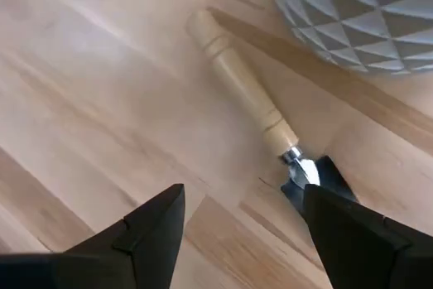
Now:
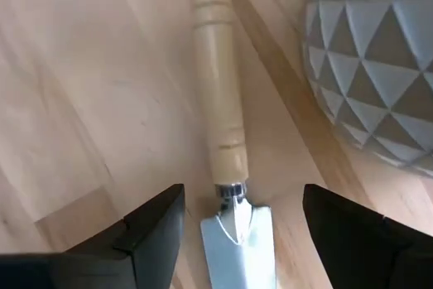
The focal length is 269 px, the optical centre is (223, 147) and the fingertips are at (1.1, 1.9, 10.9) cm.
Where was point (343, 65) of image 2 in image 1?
[333, 30]
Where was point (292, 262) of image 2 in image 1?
[371, 190]
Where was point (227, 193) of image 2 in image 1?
[288, 159]
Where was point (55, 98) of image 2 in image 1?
[155, 153]
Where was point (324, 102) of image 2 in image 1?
[340, 59]
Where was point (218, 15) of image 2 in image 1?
[220, 45]
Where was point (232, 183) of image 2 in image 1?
[287, 150]
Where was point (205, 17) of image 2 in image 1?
[213, 52]
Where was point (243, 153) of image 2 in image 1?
[285, 125]
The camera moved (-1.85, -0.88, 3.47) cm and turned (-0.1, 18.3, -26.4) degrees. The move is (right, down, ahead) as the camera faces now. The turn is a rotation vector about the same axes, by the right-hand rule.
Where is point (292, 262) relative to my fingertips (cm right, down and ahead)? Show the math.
In image 1: (371, 190)
Lens distortion: small
Without the rotation = (371, 190) rotated by (0.1, -18.3, 26.4) degrees = (246, 222)
Parallax in x = 246 - 292 = -46 px
Pixels from centre = 246 - 223 = 23 px
Depth = (focal length · move right - pixels from centre · move ahead) / parallax = (269 · (-1.85) - 23 · 3.47) / (-46) = (-497.65 - 79.81) / (-46) = -577.46 / (-46) = 12.6 cm
Right of the camera = (x - centre x) · depth / focal length = (292 - 223) · 12.6 / 269 = 3.2 cm
Down from the camera = (y - centre y) · depth / focal length = (262 - 147) · 12.6 / 269 = 5.4 cm
Offset = (right, down, depth) - fingertips = (3.2, 5.4, 12.6) - (1.1, 1.9, 10.9) = (2.1, 3.5, 1.7) cm
Between the fingers? no
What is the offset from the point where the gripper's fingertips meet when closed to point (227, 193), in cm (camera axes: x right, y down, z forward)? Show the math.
In image 1: (288, 159)
Lens distortion: small
Without the rotation = (288, 159) rotated by (0.1, -18.3, 26.4) degrees = (192, 166)
Parallax in x = 192 - 227 = -35 px
Pixels from centre = 192 - 223 = -31 px
Depth = (focal length · move right - pixels from centre · move ahead) / parallax = (269 · (-1.85) - (-31) · 3.47) / (-35) = (-497.65 - (-107.57)) / (-35) = -390.08 / (-35) = 11.1 cm
Right of the camera = (x - centre x) · depth / focal length = (227 - 223) · 11.1 / 269 = 0.2 cm
Down from the camera = (y - centre y) · depth / focal length = (193 - 147) · 11.1 / 269 = 1.9 cm
Offset = (right, down, depth) - fingertips = (0.2, 1.9, 11.1) - (1.1, 1.9, 10.9) = (-0.9, 0.0, 0.2) cm
Between the fingers? yes
